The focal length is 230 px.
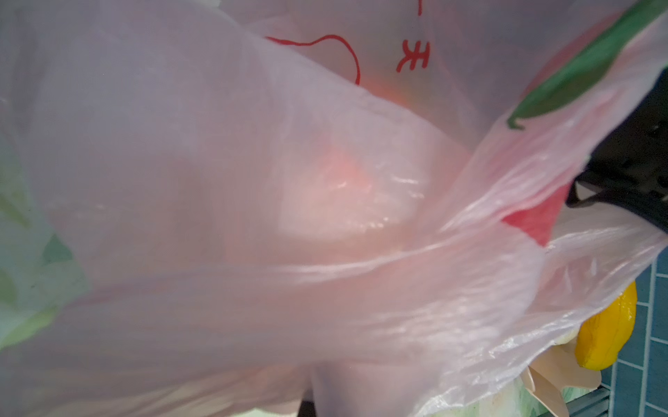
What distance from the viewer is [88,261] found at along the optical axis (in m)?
0.123

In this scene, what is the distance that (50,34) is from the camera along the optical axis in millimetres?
110

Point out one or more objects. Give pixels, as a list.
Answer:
- banana (607, 332)

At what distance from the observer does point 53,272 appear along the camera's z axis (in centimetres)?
11.9
